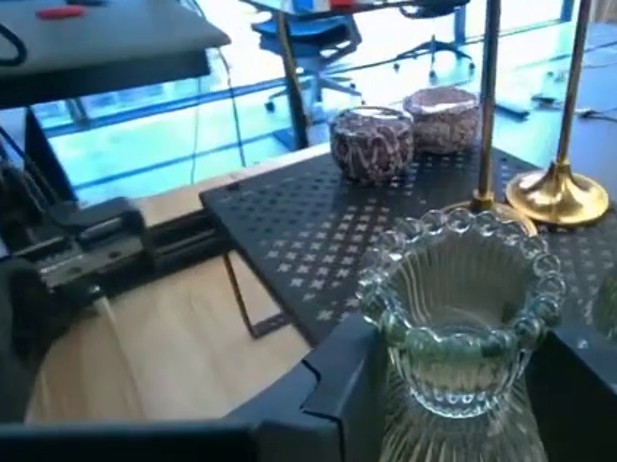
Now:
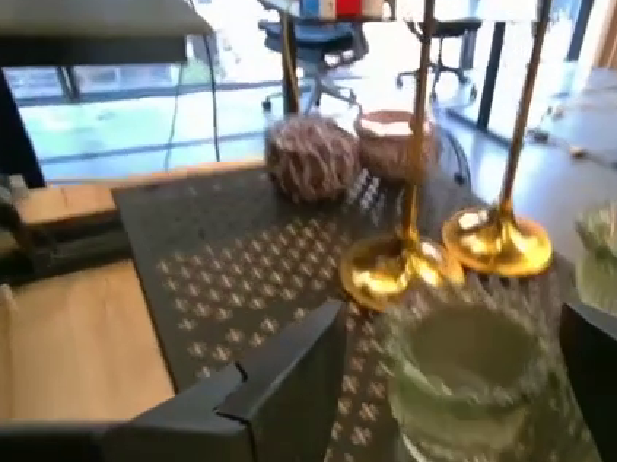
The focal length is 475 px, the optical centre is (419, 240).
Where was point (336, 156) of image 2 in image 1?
[398, 137]
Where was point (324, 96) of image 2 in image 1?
[325, 91]
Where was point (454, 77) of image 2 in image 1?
[450, 55]
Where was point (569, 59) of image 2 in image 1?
[563, 19]
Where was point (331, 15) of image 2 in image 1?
[326, 7]
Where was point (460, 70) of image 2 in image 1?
[455, 47]
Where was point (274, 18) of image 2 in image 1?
[264, 19]
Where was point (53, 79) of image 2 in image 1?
[59, 109]
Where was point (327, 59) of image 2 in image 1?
[323, 53]
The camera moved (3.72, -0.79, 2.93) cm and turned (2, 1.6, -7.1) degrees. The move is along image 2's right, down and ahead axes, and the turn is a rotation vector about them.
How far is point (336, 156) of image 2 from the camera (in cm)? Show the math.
Match in image 1: (398, 137)
Lens distortion: small
With the camera's turn undone = (398, 137) rotated by (-2, -1.6, 7.1) degrees = (397, 151)
Disparity in x = 397 - 336 = 61 px
Pixels from centre = 397 - 419 = -22 px
Depth = (focal length × move right - pixels from centre × move ahead) / disparity = (475 × 3.72 - (-22) × 2.93) / 61 = (1767 - (-64.46)) / 61 = 1831.46 / 61 = 30.0 cm
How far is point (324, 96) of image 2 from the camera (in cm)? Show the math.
Match in image 1: (325, 91)
Lens distortion: small
With the camera's turn undone = (325, 91) rotated by (-2, -1.6, 7.1) degrees = (330, 97)
Disparity in x = 330 - 324 = 6 px, too small to triangulate
Estimated depth ≈ 328.1 cm
